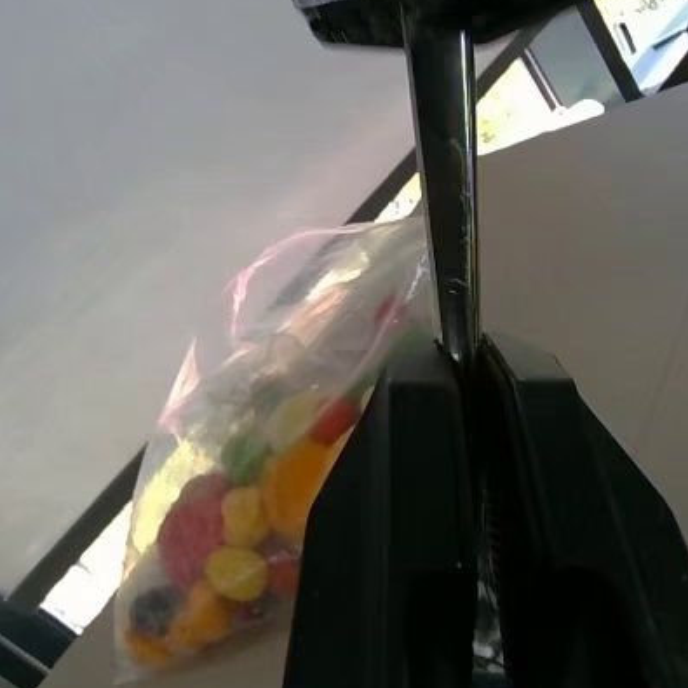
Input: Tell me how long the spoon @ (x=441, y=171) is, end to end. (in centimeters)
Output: 4.0
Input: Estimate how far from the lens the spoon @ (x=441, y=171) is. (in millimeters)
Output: 83
